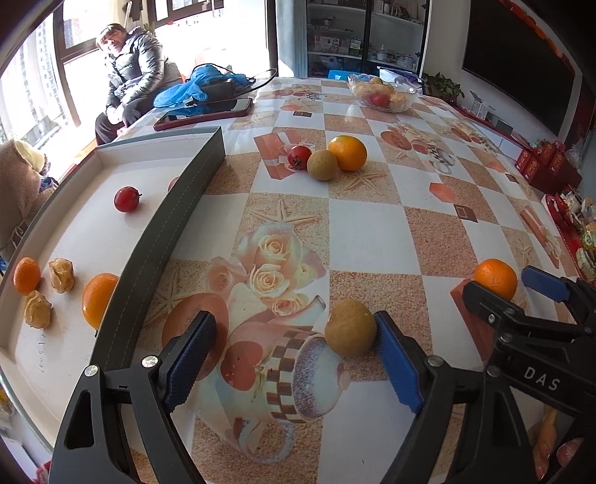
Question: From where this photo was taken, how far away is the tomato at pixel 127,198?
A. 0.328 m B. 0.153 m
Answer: B. 0.153 m

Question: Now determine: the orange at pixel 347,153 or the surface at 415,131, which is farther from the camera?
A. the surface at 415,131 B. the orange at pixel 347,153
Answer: A. the surface at 415,131

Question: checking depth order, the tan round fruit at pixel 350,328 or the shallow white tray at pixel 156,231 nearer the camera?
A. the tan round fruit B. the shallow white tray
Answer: A. the tan round fruit

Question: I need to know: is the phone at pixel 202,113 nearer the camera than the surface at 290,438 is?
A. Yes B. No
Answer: B. No

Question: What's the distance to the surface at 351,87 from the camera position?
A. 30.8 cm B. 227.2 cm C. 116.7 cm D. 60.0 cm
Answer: A. 30.8 cm

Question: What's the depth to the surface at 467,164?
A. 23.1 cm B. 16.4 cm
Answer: A. 23.1 cm

